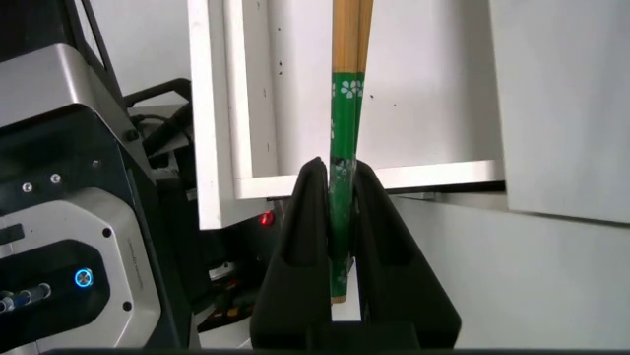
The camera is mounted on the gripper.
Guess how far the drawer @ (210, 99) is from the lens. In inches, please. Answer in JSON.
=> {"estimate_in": 10.5}
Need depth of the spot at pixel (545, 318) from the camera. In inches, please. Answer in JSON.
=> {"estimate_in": 6.9}
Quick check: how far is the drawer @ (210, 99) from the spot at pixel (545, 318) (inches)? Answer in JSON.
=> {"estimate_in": 10.7}
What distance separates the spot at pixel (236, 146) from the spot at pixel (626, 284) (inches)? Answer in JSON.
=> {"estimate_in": 10.6}
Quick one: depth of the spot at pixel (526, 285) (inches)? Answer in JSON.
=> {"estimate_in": 7.6}
